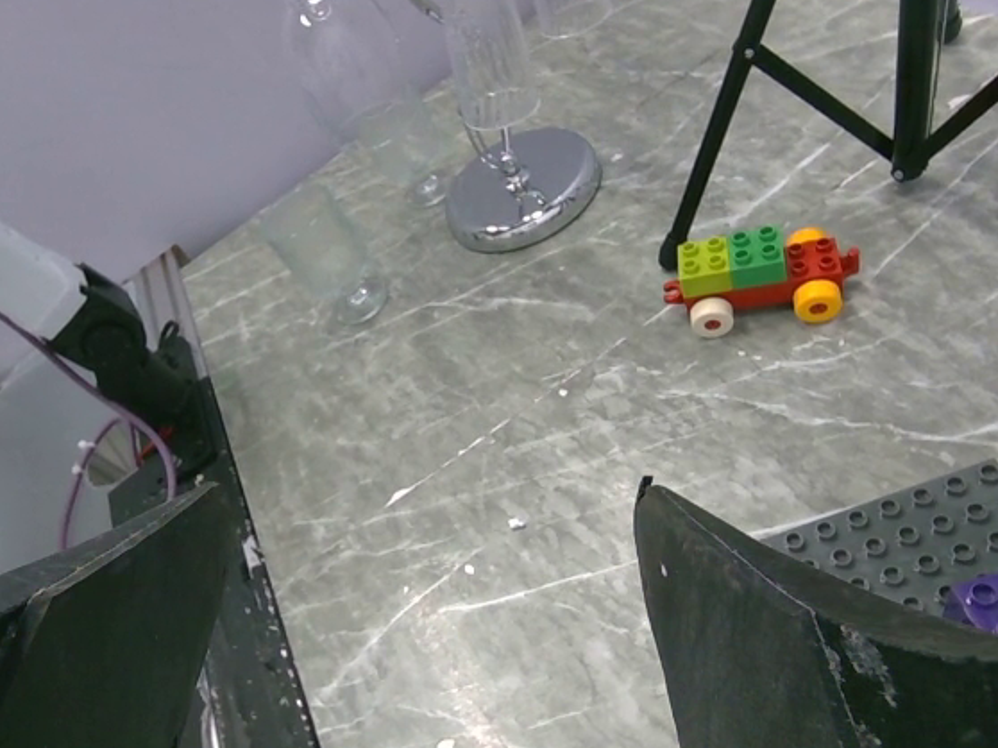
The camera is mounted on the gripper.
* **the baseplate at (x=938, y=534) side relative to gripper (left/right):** Right
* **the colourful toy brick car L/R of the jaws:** Right
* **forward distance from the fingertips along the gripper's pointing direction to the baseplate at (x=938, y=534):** 9 cm
